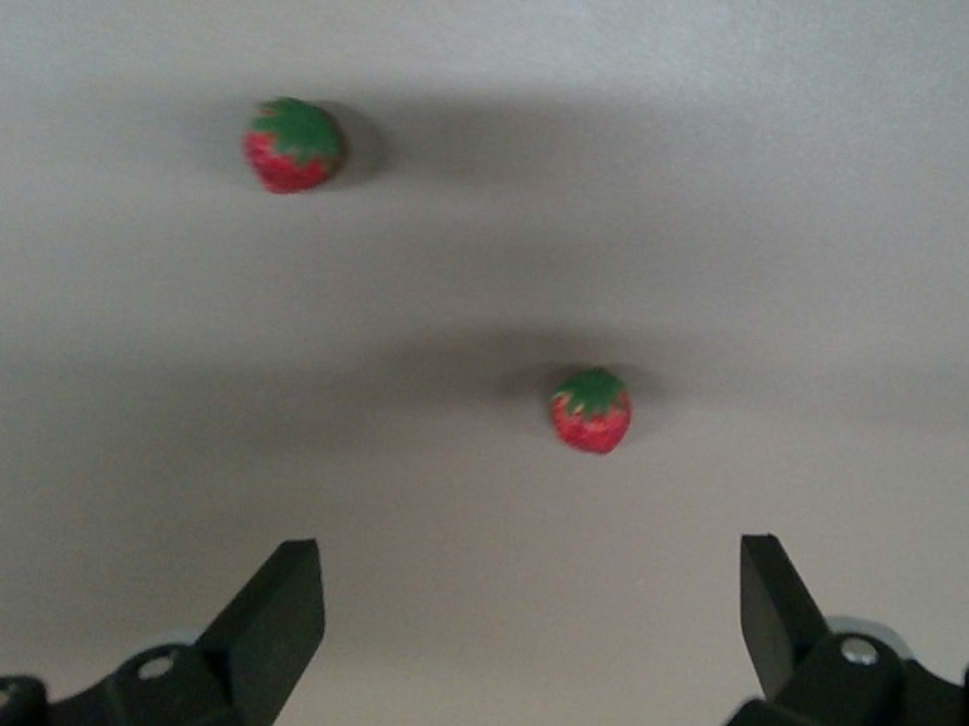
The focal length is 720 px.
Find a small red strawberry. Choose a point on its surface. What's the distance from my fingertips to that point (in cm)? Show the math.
Where the fingertips would meet: at (532, 549), depth ≈ 16.4 cm
Small red strawberry: at (588, 406), depth ≈ 28.5 cm
Ahead = object depth - fingertip depth = 28.5 - 16.4 = 12.1 cm
Right of the fingertips ≈ 1.4 cm
Down from the fingertips ≈ -1.4 cm
Straight-line distance = √(ahead² + right² + down²) = √(12.1² + 1.4² + (-1.4)²) = 12.3 cm
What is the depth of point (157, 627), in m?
0.331
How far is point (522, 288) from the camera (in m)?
0.288
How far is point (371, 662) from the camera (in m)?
0.338
